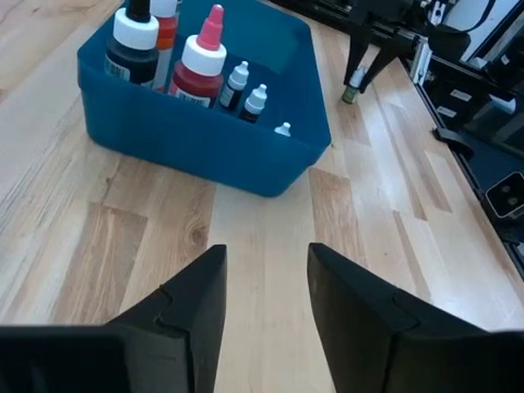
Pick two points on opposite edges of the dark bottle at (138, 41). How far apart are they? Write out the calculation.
Real span ~ 2.7 cm
Endpoints: (112, 36), (155, 45)
Span in pixels = sqrt((155 - 112)**2 + (45 - 36)**2) = 44 px
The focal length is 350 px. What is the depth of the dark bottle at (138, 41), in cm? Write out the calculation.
Distance = focal length * real span / span in pixels = 350 * 2.7 / 44 = 21.5 cm
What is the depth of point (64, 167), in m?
0.252
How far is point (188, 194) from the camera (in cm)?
27.6
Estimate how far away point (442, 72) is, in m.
0.732
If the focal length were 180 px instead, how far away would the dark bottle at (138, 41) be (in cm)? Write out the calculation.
Distance = focal length * real span / span in pixels = 180 * 2.7 / 44 = 11.0 cm
